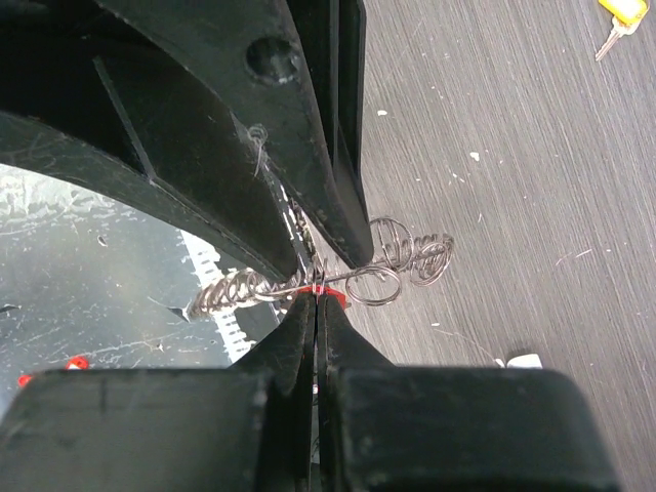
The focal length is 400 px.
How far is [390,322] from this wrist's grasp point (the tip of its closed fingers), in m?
0.313

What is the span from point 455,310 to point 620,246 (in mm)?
181

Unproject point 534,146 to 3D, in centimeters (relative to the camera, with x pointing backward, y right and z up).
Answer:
(-41.1, 21.8, 10.8)

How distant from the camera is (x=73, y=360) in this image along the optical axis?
18.97 inches

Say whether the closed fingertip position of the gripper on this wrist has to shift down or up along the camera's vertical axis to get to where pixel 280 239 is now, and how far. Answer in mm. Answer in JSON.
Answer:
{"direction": "up", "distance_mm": 22}

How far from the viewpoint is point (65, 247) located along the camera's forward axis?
467mm

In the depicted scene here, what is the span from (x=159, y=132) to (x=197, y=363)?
42.4 centimetres

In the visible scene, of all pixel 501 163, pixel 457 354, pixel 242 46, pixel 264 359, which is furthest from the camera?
pixel 457 354

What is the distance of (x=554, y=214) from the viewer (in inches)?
16.42

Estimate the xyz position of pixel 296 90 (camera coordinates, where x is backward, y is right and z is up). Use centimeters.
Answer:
(-7.2, -0.5, 2.9)

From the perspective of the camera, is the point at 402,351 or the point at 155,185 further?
the point at 402,351

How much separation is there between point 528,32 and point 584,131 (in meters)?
0.115

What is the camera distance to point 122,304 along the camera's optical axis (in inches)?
18.48

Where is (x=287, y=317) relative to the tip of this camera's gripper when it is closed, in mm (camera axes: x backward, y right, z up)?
(36, -8, -1)

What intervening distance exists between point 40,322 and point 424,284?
0.457m

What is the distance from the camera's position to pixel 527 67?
40.2cm

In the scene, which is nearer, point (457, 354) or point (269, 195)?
point (269, 195)

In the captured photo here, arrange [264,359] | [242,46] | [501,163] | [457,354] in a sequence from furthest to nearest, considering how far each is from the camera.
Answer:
[457,354] > [501,163] > [264,359] > [242,46]

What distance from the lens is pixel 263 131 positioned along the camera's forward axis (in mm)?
79

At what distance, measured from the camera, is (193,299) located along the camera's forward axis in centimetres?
46.1

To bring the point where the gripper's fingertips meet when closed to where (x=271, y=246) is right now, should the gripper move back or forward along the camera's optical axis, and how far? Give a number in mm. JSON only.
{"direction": "back", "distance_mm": 21}

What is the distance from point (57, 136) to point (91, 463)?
2.54 inches

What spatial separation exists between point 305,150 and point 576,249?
1.411 feet

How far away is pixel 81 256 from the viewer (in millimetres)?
467

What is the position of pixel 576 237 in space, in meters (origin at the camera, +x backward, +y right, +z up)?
(-0.418, 0.266, 0.014)

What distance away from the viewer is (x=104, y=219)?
46.0cm

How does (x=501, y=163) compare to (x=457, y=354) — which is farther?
(x=457, y=354)
